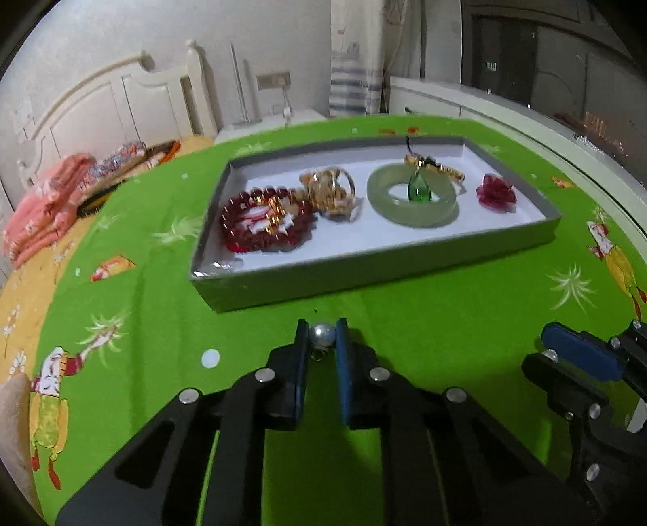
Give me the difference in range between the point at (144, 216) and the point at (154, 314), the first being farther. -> about 3.8 inches
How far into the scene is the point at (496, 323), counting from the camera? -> about 4.8 inches
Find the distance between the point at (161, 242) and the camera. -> about 8.0 inches
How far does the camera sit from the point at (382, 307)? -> about 5.5 inches
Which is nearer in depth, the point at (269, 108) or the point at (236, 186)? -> the point at (236, 186)
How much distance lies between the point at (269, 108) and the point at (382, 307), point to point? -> about 53.7 inches
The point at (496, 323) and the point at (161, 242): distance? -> about 10.9 inches
